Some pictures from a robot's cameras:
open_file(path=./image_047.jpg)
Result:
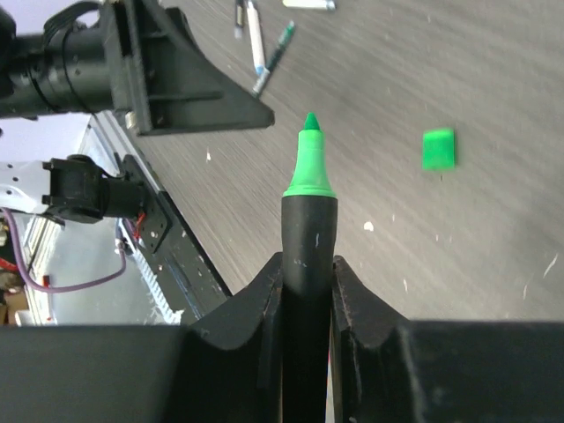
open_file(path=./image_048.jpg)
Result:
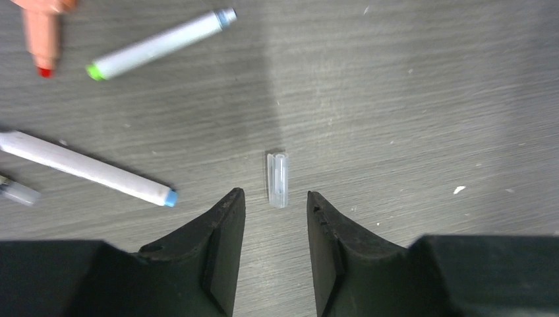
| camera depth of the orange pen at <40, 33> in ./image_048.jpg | 5 inches |
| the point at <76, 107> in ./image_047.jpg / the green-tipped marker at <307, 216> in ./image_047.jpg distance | 10 inches |
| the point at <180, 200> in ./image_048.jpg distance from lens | 8 inches |
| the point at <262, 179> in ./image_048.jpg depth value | 8 inches |
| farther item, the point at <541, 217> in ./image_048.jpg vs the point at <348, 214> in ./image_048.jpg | the point at <541, 217> in ./image_048.jpg |
